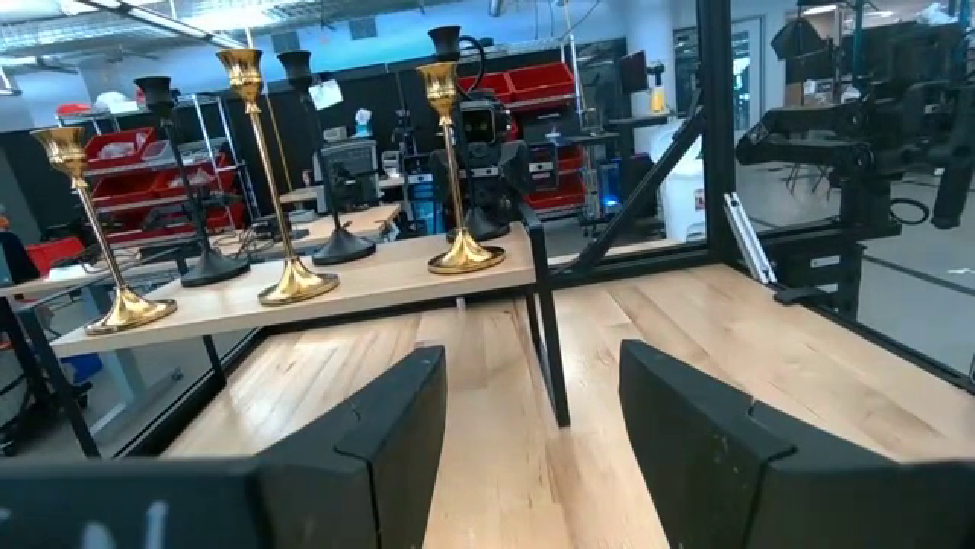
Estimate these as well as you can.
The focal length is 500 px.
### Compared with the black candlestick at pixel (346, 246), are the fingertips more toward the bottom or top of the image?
Bottom

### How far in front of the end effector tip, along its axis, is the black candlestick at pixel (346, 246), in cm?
39.8 centimeters

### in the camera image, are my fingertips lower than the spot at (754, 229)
Yes

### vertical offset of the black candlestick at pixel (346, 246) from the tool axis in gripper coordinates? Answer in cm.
Down by 8.8 centimeters

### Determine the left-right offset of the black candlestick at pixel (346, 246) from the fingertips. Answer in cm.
Left by 16.3 centimeters

